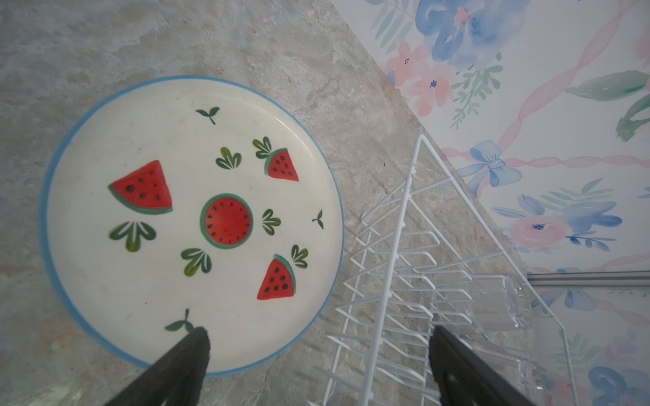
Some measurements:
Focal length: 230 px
Input: In the end effector frame, what up/down move lines me up with the watermelon plate seen at (193,225)?
Output: Should be 0.003 m up.
Input: Need the left-right offset of the watermelon plate seen at (193,225) wrt the fingertips.
Output: 0.090 m to the left, approximately.
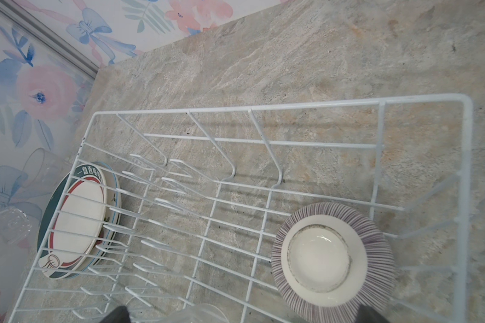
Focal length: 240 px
Input: Need the left-right offset of the purple-striped bowl seen at (333,265) wrt the fingertips.
Output: 0.071 m to the right, approximately.
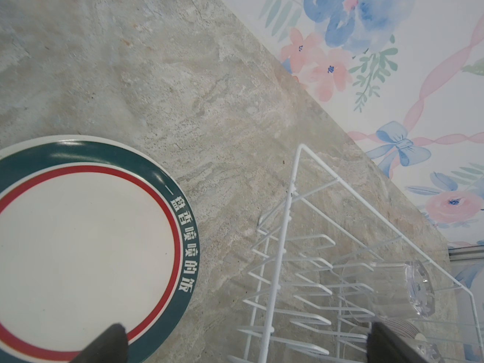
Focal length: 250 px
Input: Need the left-right offset of the green-and-red rimmed plate seen at (52,266) wrt the fingertips.
Output: 0.148 m to the left, approximately.
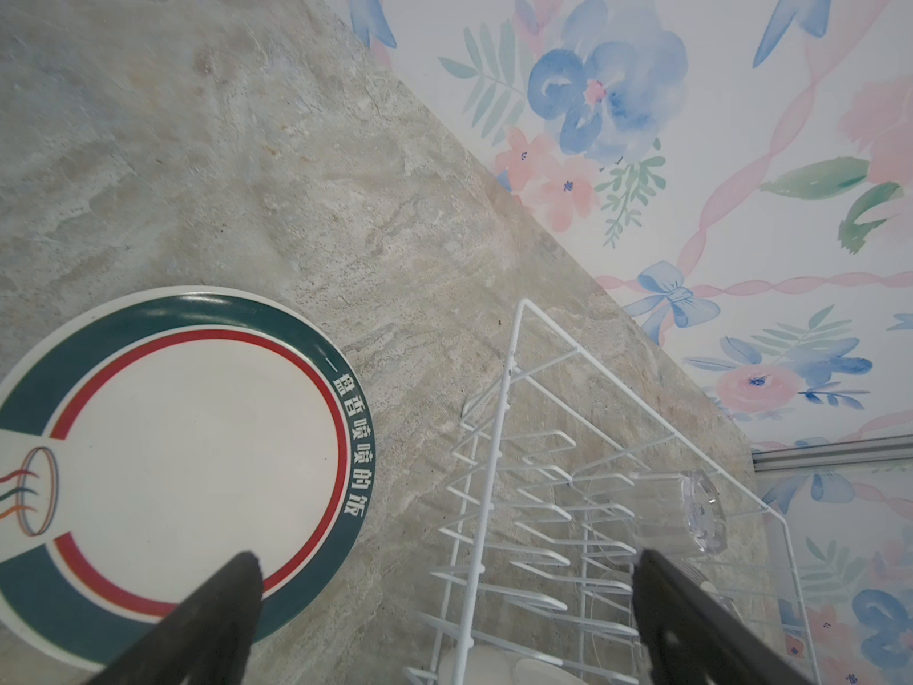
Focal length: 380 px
Input: Need the left-right offset of the green-and-red rimmed plate seen at (165,470) wrt the fingertips.
Output: 0.148 m to the left, approximately.
